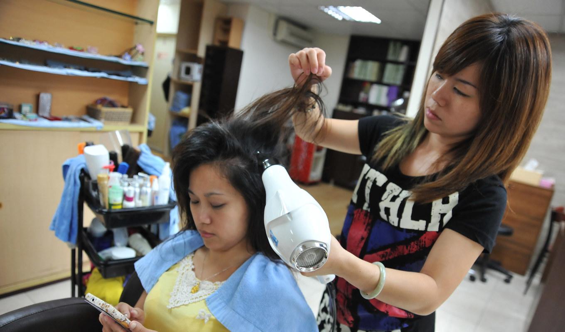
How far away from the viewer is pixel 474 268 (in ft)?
13.7

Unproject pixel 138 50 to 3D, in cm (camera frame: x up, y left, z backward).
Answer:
(74, 92, -221)

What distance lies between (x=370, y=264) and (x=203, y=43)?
2360mm

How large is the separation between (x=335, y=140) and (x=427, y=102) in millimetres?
313

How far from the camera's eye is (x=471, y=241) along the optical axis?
70 cm

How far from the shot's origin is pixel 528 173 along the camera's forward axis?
4.03 metres

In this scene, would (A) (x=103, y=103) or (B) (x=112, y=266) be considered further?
(A) (x=103, y=103)

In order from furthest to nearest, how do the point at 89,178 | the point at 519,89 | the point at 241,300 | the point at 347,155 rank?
the point at 89,178 → the point at 347,155 → the point at 241,300 → the point at 519,89

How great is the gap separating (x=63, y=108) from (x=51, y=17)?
0.58 metres

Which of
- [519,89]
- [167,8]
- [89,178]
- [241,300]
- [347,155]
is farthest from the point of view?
[167,8]

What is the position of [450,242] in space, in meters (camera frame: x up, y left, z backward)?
(-0.15, -0.34, -0.69)

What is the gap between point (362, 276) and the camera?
1.96ft

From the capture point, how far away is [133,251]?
1604mm

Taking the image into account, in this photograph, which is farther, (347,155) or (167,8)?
(167,8)

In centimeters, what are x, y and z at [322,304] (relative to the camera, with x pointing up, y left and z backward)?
(-45, -13, -113)

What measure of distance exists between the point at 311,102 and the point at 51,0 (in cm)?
134

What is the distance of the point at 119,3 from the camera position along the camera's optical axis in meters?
2.02

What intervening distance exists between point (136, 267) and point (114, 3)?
63.9 inches

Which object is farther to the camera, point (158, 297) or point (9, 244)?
point (9, 244)

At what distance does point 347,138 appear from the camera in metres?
1.01

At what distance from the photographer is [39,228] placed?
2.01 metres

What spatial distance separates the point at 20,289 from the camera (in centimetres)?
132

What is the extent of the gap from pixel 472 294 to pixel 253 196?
3.56 metres
